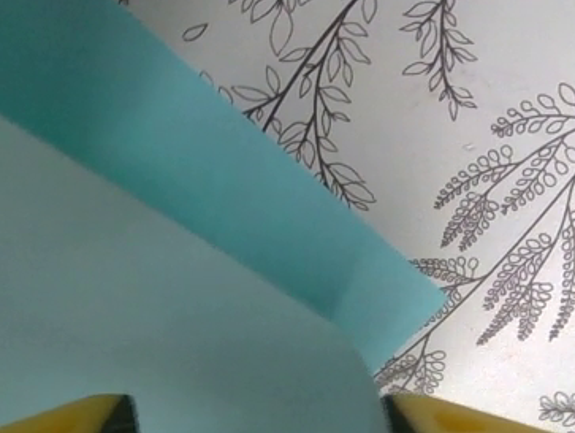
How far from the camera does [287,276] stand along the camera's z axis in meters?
0.132

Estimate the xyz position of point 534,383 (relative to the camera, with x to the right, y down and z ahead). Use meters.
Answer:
(0.050, 0.034, 0.130)

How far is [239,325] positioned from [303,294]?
0.015 m

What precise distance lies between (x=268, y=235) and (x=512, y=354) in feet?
0.182

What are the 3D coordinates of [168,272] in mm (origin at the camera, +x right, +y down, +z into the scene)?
(-26, 12, 133)

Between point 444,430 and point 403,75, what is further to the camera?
point 403,75

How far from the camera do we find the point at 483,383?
0.132 m

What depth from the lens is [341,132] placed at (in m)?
0.126

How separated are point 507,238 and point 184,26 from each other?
7.9 centimetres

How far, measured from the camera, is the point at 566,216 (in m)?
0.124

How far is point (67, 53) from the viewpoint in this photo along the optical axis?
129mm

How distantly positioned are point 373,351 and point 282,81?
59 millimetres

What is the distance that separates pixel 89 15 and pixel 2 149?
0.036 metres

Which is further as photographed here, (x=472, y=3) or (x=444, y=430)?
(x=472, y=3)

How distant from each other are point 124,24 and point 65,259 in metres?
0.053

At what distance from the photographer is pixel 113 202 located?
13.3 centimetres

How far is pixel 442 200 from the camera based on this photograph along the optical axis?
12.6 cm

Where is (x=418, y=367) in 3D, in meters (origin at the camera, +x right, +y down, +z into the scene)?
(0.027, 0.031, 0.132)

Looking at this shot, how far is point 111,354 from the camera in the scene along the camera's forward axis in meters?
0.137

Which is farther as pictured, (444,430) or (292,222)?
(292,222)

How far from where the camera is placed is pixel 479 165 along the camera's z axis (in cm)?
12.5
